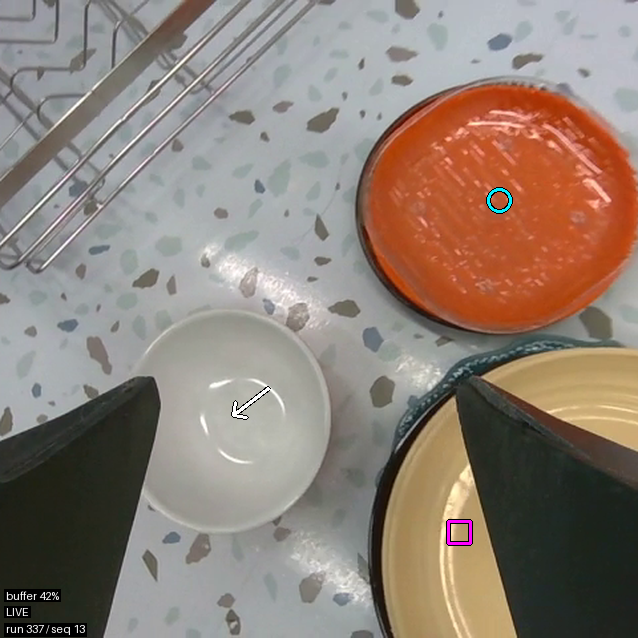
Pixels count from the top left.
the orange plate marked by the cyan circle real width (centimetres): 15.3
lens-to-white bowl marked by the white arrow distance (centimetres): 32.9
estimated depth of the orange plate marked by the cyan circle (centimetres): 30.6
